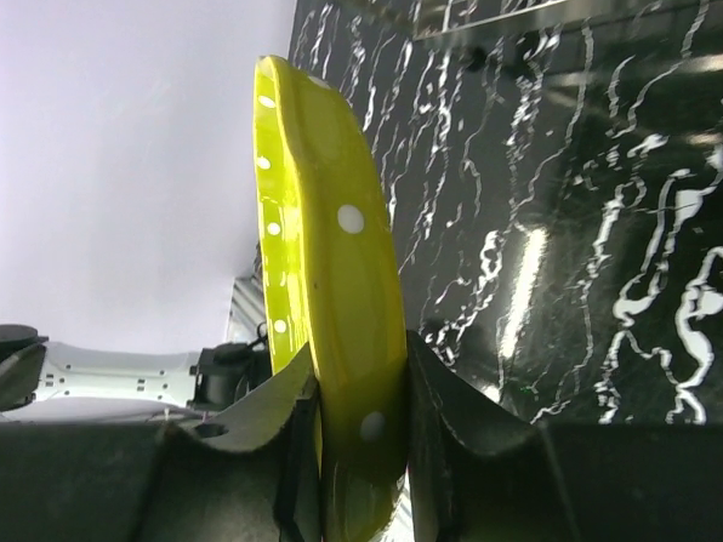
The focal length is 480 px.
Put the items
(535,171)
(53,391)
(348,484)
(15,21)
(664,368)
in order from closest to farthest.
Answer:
(348,484)
(664,368)
(535,171)
(53,391)
(15,21)

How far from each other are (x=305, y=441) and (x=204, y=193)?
0.865 meters

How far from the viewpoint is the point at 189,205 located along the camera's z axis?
2.885 ft

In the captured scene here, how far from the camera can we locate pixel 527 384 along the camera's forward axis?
0.380m

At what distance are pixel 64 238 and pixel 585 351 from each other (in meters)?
0.801

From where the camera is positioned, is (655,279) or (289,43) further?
(289,43)

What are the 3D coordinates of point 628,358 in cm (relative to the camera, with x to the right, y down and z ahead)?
(18.0, 5.9, 31.3)

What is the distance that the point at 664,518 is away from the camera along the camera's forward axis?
2.9cm

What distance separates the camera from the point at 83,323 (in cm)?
84.5

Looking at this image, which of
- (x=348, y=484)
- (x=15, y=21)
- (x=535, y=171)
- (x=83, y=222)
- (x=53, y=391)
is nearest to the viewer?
(x=348, y=484)

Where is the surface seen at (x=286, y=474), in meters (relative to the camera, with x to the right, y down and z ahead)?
(-0.011, 0.031, 0.072)

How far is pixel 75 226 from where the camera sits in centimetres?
79.1

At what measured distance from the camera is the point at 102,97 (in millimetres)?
757

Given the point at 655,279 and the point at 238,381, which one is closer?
the point at 655,279

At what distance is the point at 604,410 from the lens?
325mm

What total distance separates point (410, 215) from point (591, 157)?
20.8 cm

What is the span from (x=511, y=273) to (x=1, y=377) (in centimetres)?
35.2

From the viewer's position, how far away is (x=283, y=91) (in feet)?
0.398

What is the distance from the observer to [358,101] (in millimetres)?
610

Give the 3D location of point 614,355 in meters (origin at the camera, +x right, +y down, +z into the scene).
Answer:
(0.175, 0.059, 0.322)

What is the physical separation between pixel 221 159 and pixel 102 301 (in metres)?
0.332

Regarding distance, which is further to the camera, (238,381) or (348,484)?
(238,381)

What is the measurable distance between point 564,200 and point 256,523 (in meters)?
0.353
